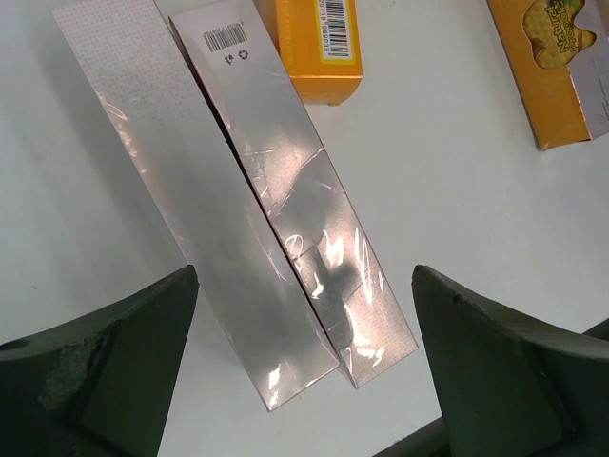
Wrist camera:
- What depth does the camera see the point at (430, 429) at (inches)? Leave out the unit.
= 10.2
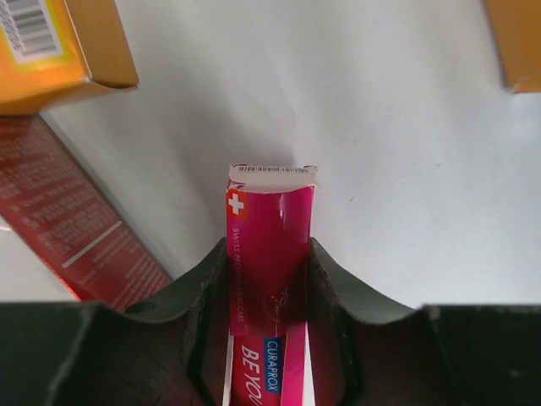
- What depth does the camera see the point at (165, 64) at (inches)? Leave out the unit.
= 5.9
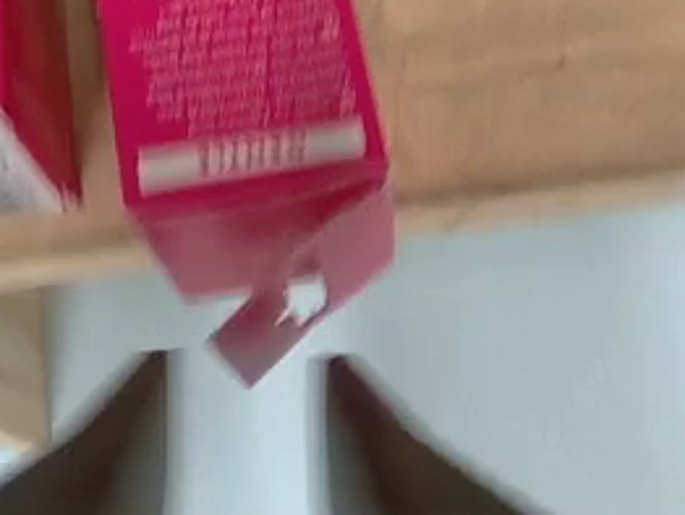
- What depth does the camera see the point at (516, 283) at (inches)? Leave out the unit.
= 14.8
